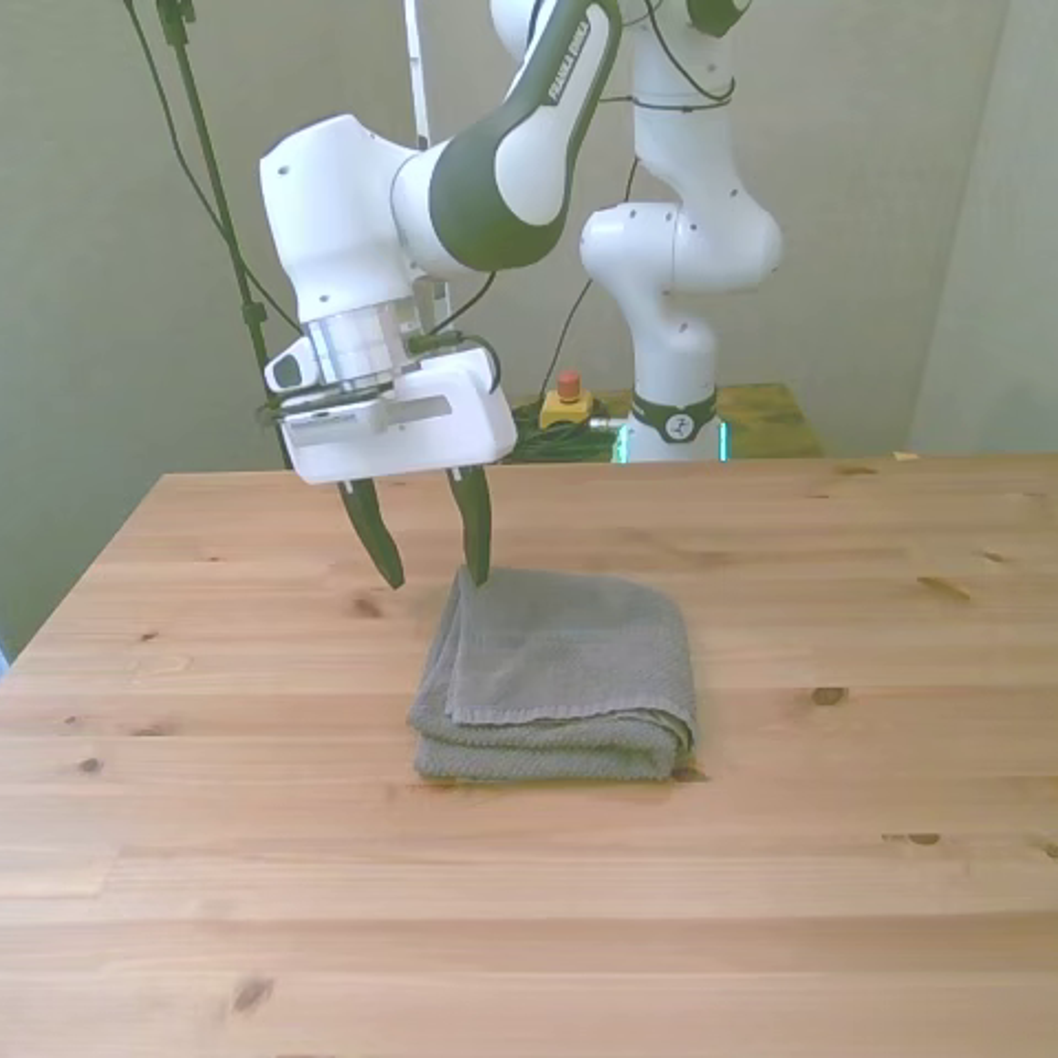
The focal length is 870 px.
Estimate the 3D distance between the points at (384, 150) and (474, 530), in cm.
28.6
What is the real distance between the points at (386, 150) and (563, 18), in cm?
15.7
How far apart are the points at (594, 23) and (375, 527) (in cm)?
41.9
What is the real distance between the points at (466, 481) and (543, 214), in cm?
19.7
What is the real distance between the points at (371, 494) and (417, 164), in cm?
25.5
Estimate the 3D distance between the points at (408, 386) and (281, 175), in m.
0.16
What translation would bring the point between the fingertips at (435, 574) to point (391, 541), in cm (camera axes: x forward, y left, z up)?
1.6, 3.9, 2.7
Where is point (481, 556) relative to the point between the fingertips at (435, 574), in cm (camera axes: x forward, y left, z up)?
-2.7, -4.0, 1.5
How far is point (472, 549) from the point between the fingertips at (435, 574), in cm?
5.7
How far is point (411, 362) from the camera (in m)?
0.64
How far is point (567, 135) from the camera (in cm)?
62.1
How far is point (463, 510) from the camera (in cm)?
66.4
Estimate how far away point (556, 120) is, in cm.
61.2
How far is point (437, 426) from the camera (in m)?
0.64
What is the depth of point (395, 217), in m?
0.64
